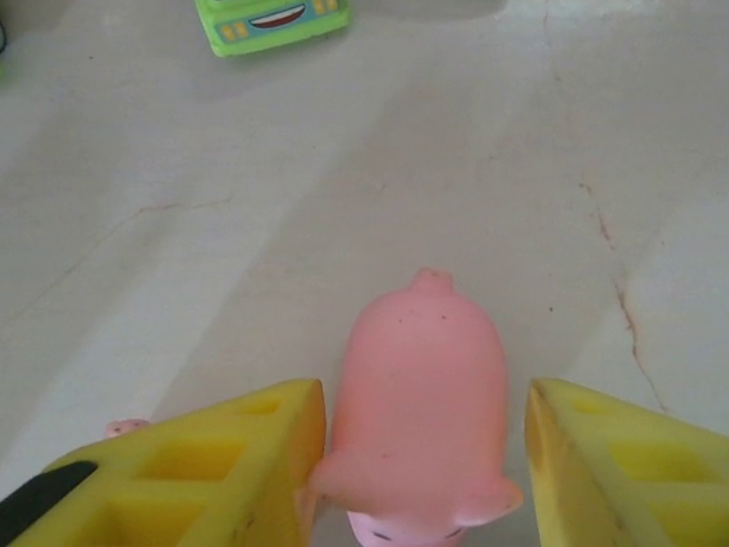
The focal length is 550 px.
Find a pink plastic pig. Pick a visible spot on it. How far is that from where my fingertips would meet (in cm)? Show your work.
Where the fingertips would meet: pixel (428, 408), depth ≈ 9.4 cm
Pink plastic pig: pixel (412, 466), depth ≈ 7.2 cm
Forward = object depth - fingertip depth = 7.2 - 9.4 = -2.2 cm
Right of the fingertips ≈ -0.2 cm
Down from the fingertips ≈ 0.0 cm
Straight-line distance = √(forward² + right² + down²) = √((-2.2)² + (-0.2)² + 0.0²) = 2.2 cm
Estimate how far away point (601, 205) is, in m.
0.12
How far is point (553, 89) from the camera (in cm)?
11.8
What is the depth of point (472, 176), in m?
0.12
